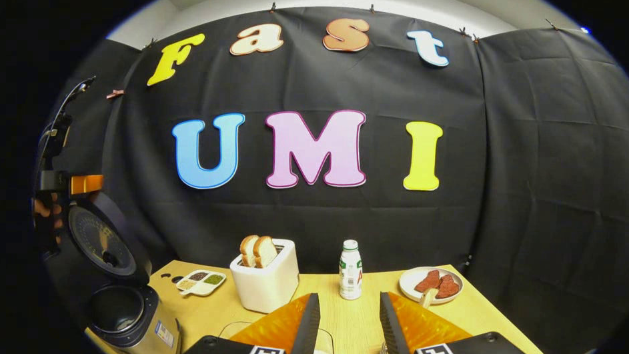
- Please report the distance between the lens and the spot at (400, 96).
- approx. 0.774 meters
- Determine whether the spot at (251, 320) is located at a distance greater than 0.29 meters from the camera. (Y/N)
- Y
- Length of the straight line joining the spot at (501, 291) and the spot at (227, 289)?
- approx. 1.155 meters
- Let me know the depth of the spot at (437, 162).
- approx. 0.768 meters
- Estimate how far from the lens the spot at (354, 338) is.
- approx. 0.339 meters
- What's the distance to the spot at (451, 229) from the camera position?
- approx. 0.762 meters
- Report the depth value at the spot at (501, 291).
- approx. 0.558 meters
